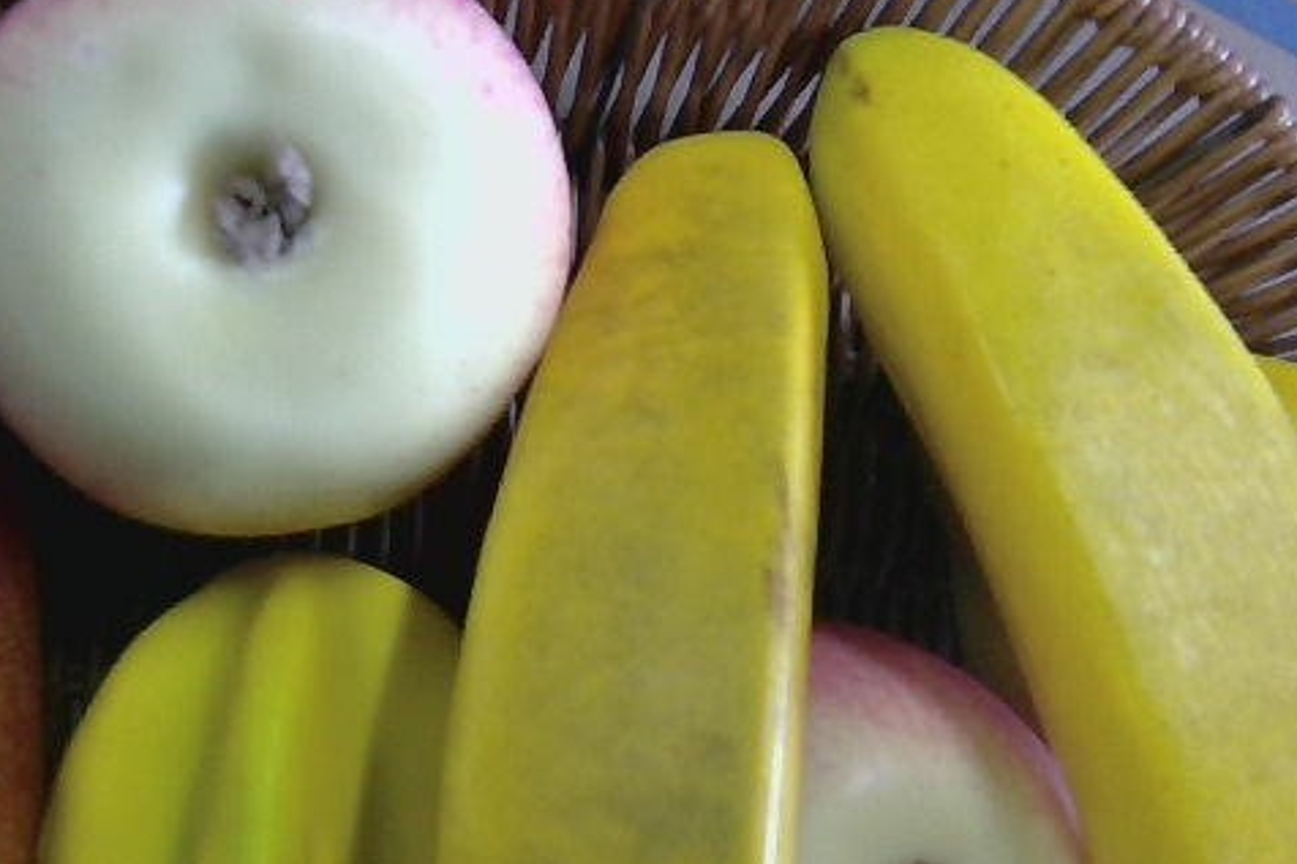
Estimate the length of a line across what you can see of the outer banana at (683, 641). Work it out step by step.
Physical size ~ 3.7 cm
Opposite edges: (467, 627), (804, 649)
Apparent size = sqrt((804 - 467)**2 + (649 - 627)**2) = 338 px
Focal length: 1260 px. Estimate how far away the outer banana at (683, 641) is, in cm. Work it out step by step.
Distance = focal length * physical size / apparent size = 1260 * 3.7 / 338 = 13.8 cm
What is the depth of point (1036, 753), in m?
0.17
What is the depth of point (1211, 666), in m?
0.14
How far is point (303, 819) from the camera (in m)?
0.14
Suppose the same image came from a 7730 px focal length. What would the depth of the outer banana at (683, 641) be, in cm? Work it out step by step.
Distance = focal length * physical size / apparent size = 7730 * 3.7 / 338 = 84.6 cm
